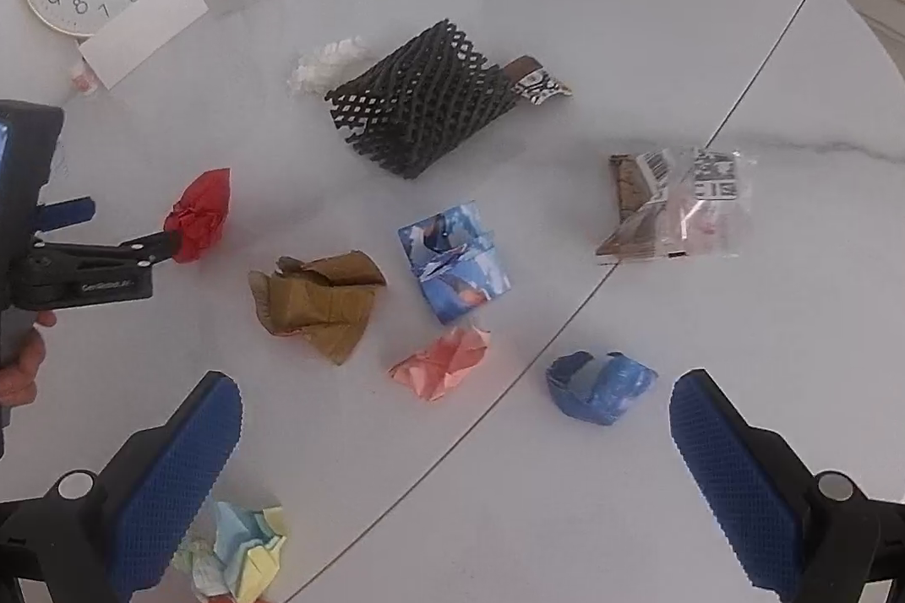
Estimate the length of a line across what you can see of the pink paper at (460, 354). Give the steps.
True size ~ 5.4 cm
Edge pixels: (409, 387), (490, 336)
Size in pixels = sqrt((490 - 409)**2 + (387 - 336)**2) = 96 px
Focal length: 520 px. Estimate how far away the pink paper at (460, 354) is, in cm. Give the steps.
Depth = focal length * true size / size in pixels = 520 * 5.4 / 96 = 29.2 cm
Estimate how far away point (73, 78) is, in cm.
60.5
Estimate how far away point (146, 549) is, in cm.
6.5
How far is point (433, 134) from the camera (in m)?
0.362
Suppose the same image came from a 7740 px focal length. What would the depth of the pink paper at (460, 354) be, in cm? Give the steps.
Depth = focal length * true size / size in pixels = 7740 * 5.4 / 96 = 435.4 cm
